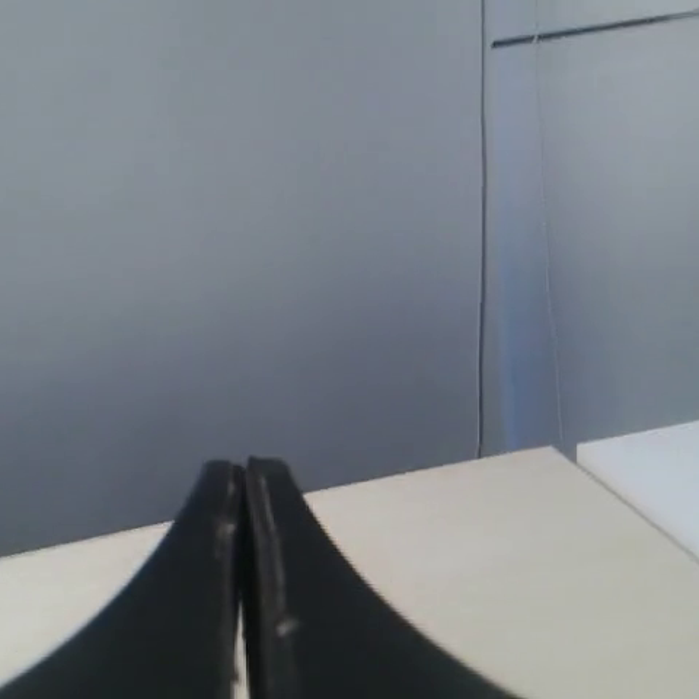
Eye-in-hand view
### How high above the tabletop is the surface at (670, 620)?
Approx. 0.0 centimeters

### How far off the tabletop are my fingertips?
Approx. 30.5 centimeters

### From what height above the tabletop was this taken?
Approx. 36.8 centimeters

